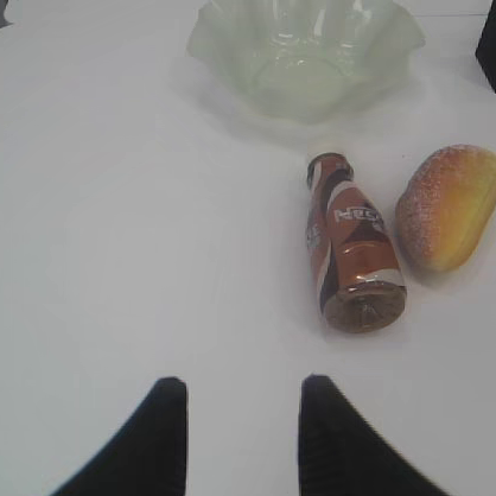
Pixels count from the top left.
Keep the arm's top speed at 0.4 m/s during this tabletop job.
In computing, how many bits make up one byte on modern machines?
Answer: Eight bits
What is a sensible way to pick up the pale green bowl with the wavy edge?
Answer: Gently, by its rim
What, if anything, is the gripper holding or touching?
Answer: The gripper isn't holding or touching anything.
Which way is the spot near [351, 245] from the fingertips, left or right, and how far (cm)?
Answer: Right by 7.5 cm
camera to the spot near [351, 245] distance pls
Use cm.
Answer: Approximately 38.7 cm
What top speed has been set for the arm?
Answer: 0.4 m/s
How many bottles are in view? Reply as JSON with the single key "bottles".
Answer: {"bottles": 1}
